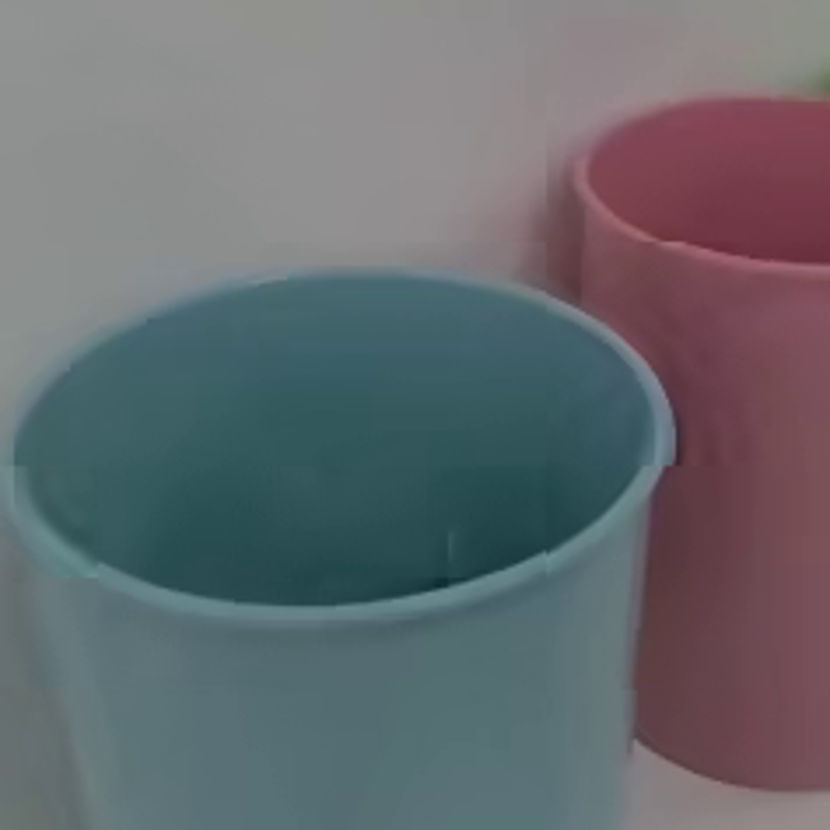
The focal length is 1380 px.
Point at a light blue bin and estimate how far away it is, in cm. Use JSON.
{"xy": [316, 807], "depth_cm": 30.2}
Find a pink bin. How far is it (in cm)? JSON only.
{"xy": [803, 453], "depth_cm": 45.7}
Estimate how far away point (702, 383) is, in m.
0.459
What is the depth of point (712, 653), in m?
0.501
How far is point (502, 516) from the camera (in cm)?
42.4
